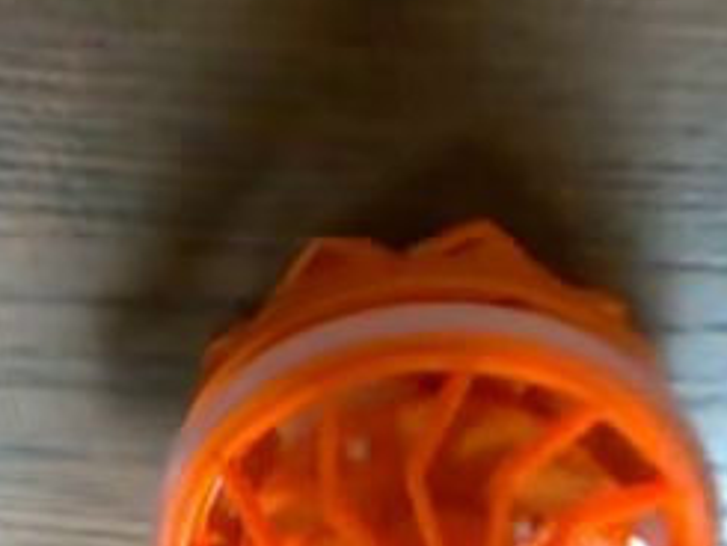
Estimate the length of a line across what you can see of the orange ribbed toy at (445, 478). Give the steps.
Actual span ≈ 4.7 cm
Edges: (171, 474), (708, 482)
Span in pixels = √((708 - 171)² + (482 - 474)²) = 537 px
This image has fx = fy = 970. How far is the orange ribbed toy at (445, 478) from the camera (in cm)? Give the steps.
Depth = focal length × actual span / span in pixels = 970 × 4.7 / 537 = 8.5 cm
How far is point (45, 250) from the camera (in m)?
0.102
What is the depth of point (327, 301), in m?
0.086
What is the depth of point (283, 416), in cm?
8.2
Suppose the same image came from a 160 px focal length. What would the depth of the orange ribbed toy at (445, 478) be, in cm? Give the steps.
Depth = focal length × actual span / span in pixels = 160 × 4.7 / 537 = 1.4 cm
